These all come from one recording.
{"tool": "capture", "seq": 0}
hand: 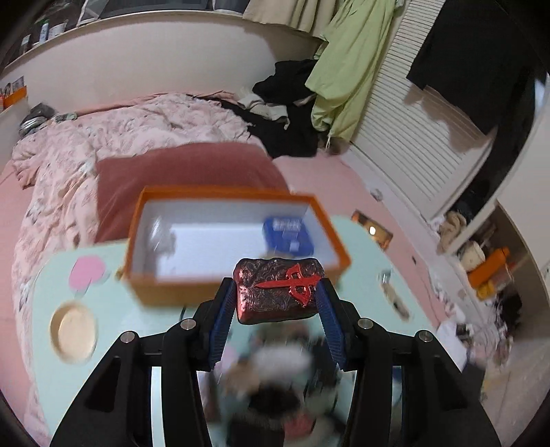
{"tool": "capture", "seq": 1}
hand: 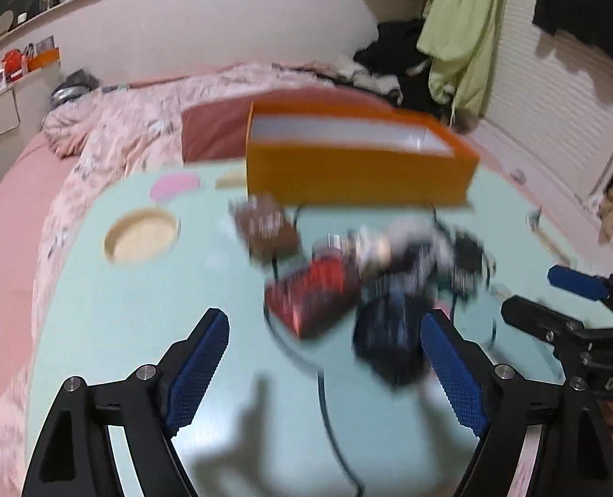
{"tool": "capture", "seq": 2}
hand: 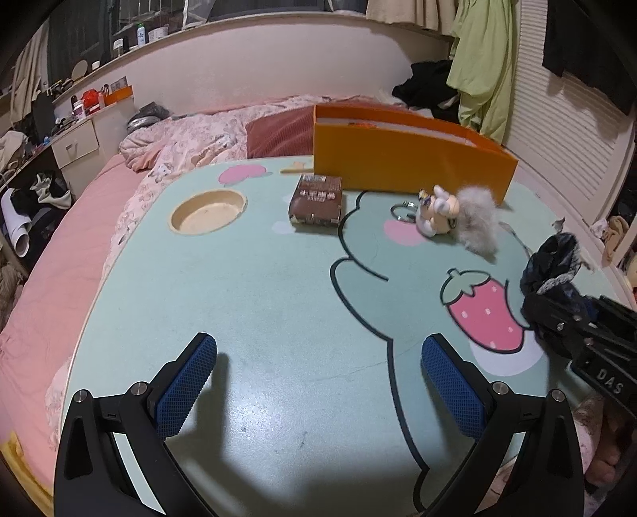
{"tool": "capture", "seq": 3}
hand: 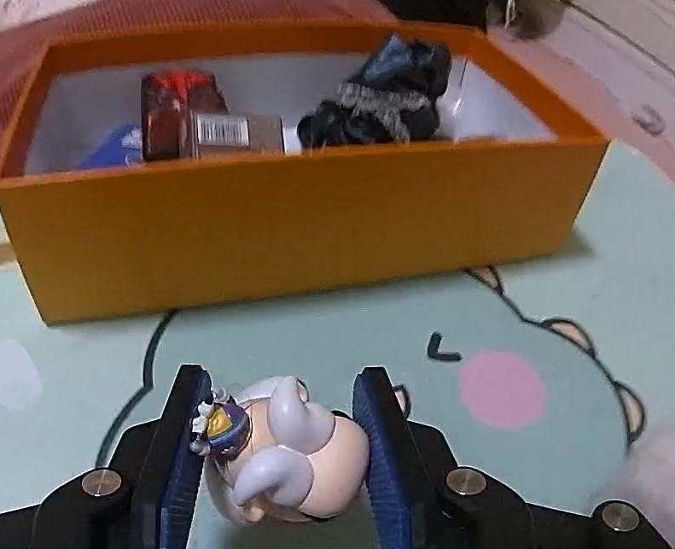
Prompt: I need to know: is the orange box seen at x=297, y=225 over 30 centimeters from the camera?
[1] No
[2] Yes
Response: [1]

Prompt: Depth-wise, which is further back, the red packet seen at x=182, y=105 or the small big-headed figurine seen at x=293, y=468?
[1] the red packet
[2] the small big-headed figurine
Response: [1]

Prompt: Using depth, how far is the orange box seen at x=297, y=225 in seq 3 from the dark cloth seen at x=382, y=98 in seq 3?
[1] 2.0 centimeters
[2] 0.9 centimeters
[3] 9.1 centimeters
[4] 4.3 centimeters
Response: [3]

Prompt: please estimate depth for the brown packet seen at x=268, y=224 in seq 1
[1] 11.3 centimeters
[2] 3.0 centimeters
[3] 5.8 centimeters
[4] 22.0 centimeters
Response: [4]

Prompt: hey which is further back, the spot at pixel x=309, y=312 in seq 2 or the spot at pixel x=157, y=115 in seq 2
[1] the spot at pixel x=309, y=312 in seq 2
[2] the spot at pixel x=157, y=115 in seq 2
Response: [2]

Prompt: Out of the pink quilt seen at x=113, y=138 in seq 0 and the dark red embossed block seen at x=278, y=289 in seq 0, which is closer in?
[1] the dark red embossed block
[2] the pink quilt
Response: [1]

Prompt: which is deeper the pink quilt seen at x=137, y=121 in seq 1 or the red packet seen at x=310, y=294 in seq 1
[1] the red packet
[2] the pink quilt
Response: [2]

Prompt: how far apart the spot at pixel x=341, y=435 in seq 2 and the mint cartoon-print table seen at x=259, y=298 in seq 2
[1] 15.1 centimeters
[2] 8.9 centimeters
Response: [2]

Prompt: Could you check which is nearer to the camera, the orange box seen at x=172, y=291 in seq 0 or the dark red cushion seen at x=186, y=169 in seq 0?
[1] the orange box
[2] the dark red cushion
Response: [1]

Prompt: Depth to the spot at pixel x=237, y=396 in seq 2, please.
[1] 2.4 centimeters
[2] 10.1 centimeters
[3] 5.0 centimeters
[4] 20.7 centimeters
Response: [2]

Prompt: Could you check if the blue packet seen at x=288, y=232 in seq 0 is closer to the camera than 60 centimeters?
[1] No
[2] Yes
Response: [2]

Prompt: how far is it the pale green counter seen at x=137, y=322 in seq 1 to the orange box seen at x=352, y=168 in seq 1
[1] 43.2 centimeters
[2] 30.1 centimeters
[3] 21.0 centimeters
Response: [3]

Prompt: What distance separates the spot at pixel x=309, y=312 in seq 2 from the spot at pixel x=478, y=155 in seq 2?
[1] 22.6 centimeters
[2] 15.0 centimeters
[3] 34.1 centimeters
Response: [1]

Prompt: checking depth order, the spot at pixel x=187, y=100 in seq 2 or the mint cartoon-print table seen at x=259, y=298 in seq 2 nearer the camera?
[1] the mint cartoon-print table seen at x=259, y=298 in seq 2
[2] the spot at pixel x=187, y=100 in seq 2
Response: [1]

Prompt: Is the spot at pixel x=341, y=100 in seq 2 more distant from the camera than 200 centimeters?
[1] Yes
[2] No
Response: [2]

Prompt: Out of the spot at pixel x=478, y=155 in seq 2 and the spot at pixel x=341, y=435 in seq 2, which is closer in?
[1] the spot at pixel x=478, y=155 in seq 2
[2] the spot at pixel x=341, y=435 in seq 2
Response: [2]

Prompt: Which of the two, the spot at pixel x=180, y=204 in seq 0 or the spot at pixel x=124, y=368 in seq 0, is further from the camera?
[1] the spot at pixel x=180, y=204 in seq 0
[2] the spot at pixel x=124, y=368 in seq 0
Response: [1]

